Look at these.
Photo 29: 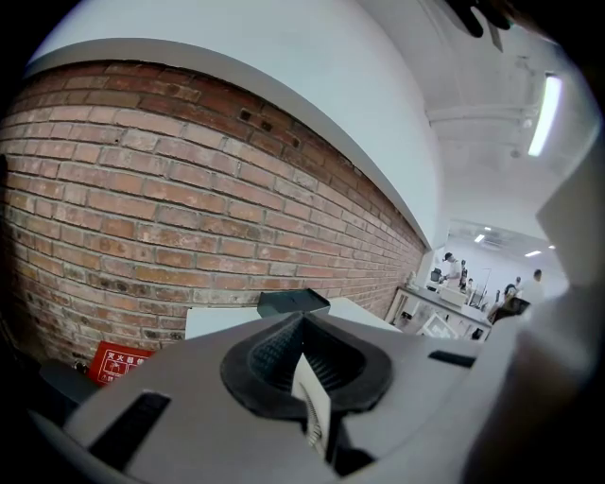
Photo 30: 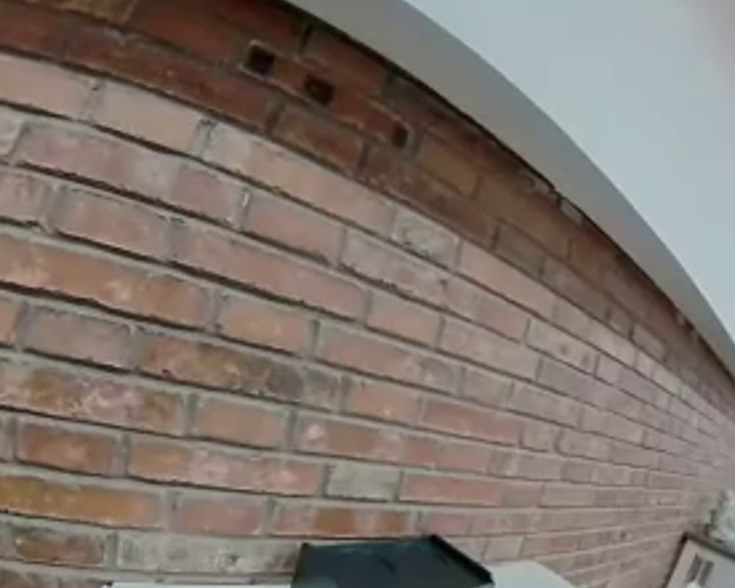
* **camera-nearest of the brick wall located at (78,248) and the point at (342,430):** the brick wall located at (78,248)
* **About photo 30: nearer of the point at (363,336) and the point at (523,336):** the point at (363,336)
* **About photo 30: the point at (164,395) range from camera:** 407 millimetres
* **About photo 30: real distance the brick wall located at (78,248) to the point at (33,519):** 296 millimetres
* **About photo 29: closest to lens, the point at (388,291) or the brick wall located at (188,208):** the brick wall located at (188,208)
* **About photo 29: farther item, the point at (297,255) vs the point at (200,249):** the point at (297,255)
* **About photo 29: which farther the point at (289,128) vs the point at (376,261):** the point at (376,261)
